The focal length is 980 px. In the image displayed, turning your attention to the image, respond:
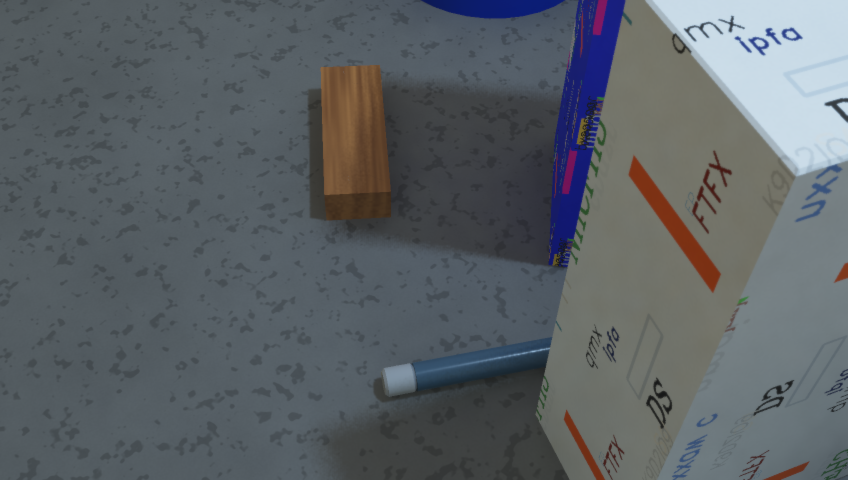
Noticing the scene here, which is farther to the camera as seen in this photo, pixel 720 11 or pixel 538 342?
pixel 538 342

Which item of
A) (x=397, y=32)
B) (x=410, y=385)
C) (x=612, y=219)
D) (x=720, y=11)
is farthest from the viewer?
(x=397, y=32)

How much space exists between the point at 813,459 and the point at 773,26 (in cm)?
16.2

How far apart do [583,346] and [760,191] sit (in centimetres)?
11.1

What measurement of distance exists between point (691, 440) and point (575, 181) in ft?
0.402

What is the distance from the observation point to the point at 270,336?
362 millimetres

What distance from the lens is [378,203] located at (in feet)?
1.288

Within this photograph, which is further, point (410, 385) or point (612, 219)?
point (410, 385)

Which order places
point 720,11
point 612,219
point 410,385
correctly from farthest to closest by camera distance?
point 410,385 → point 612,219 → point 720,11

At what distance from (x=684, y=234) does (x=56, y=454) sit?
0.747 feet

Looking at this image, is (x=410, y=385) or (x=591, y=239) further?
(x=410, y=385)

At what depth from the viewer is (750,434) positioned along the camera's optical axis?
0.262 m

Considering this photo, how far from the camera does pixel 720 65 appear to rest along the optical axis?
0.186 metres

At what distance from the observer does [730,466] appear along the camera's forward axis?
0.276m

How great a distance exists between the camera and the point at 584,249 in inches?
10.36

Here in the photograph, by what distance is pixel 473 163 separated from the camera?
1.377 ft

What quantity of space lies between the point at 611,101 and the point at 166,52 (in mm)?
292

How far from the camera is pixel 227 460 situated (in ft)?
1.084

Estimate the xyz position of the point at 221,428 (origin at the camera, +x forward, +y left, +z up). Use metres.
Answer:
(0.338, 0.069, -0.065)

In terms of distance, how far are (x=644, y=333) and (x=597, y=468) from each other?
7.4cm

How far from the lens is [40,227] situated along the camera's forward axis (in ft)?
1.288

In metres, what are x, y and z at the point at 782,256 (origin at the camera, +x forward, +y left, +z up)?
(0.190, -0.069, -0.003)

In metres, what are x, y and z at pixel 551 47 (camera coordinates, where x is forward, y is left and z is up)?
(0.469, -0.061, 0.092)
